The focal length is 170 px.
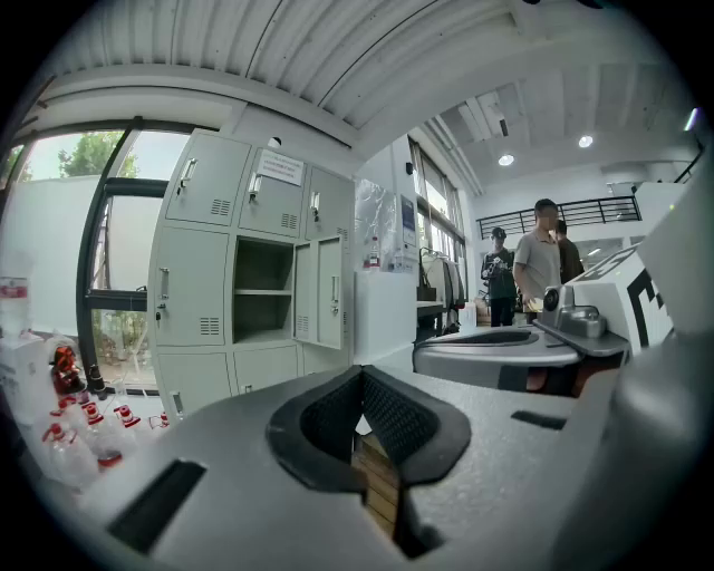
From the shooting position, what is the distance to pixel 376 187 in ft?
3.77

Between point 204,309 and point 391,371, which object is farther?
point 204,309

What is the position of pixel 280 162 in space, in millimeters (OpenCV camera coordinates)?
(-375, -590, 664)

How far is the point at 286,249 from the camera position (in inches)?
32.00

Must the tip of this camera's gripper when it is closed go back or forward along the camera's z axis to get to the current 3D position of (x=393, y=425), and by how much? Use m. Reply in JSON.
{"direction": "back", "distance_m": 0.037}

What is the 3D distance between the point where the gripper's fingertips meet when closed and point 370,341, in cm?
81.8

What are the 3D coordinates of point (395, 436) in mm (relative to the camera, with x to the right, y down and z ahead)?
(19, 81, 70)

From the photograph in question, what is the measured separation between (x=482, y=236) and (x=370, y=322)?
675.7cm

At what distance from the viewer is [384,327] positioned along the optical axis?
96.1 cm

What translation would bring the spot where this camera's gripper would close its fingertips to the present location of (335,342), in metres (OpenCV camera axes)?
(-0.094, 0.161, 0.484)

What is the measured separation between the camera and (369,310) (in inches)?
35.13

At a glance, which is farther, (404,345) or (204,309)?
(404,345)

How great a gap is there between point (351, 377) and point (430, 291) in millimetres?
2194

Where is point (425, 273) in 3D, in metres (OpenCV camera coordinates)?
(0.942, -0.152, 2.275)

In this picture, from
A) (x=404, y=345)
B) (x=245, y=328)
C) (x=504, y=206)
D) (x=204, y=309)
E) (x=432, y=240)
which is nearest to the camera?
(x=204, y=309)

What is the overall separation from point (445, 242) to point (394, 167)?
2451mm

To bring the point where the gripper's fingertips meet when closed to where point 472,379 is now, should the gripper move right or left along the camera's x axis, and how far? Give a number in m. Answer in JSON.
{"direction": "right", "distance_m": 0.058}

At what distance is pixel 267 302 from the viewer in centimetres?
96.9

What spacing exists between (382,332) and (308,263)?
1.862 ft

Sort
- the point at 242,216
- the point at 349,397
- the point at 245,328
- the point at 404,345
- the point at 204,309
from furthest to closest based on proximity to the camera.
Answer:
1. the point at 404,345
2. the point at 245,328
3. the point at 242,216
4. the point at 204,309
5. the point at 349,397

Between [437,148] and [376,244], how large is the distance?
4.75m

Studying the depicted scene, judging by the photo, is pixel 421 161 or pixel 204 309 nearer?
pixel 204 309

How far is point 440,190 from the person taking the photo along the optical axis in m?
4.11

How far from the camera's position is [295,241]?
2.353 feet

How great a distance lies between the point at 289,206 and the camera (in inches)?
27.57

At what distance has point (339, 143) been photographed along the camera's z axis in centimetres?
147.9

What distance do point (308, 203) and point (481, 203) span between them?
7.27 metres
